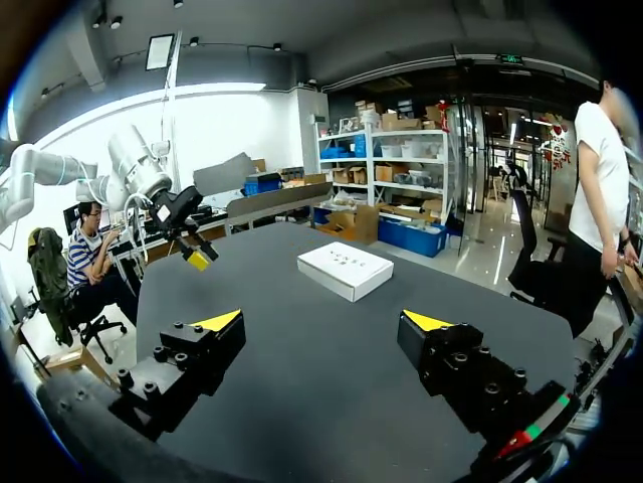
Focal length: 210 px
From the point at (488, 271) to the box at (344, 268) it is 6.7 ft.
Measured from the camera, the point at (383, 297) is 1.4 ft away.
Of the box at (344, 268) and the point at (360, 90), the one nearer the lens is the box at (344, 268).
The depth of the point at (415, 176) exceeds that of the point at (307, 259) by 6.3 ft.
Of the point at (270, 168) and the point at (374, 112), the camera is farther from the point at (270, 168).
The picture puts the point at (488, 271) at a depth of 5.5 ft.
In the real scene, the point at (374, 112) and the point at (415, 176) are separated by 4.0 ft, point to point.
